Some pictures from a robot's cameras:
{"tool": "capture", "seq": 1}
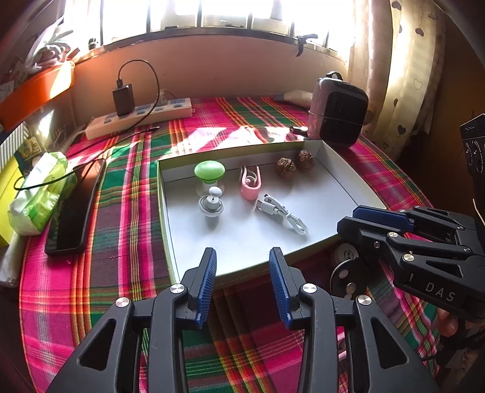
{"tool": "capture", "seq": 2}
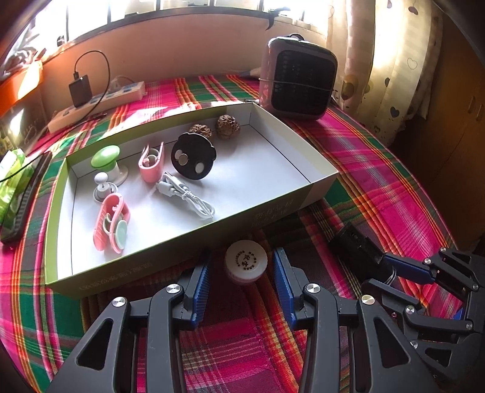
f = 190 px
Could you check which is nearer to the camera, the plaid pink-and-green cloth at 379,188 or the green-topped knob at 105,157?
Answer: green-topped knob
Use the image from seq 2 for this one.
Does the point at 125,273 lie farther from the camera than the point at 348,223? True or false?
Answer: False
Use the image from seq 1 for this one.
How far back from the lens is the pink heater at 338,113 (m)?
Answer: 0.268
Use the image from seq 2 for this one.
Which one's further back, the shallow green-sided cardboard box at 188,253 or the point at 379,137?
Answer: point at 379,137
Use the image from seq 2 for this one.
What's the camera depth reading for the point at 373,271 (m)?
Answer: 0.112
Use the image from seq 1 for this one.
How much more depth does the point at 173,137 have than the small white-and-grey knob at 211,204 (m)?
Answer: 0.116
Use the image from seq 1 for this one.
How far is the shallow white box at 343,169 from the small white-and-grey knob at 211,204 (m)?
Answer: 0.191
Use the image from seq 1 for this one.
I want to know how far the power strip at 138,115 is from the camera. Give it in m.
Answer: 0.315
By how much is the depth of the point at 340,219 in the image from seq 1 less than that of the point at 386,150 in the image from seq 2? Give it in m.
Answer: 0.071
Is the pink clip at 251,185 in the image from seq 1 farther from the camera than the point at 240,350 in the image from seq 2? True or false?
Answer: True
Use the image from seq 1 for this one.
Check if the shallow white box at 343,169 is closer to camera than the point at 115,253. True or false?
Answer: False
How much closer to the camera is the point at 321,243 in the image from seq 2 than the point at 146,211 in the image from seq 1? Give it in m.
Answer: 0.047
